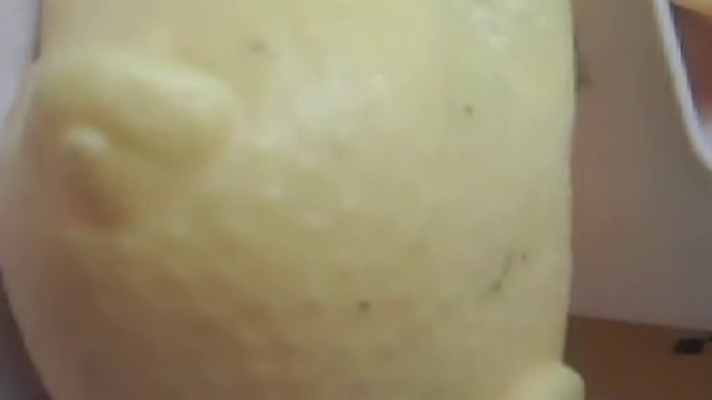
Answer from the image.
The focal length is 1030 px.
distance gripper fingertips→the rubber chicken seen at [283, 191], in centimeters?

1.7

